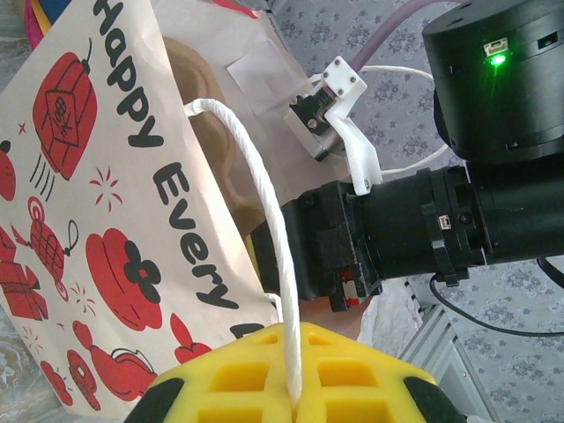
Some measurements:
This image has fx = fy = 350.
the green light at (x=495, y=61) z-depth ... 12.8 cm
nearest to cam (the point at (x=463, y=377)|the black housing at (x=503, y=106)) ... The black housing at (x=503, y=106)
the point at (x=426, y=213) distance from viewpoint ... 17.2 cm
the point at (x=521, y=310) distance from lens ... 60.4 cm
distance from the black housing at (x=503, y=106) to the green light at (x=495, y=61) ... 1.8 cm
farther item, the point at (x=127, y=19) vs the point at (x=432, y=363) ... The point at (x=432, y=363)
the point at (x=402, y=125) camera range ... 64.2 cm
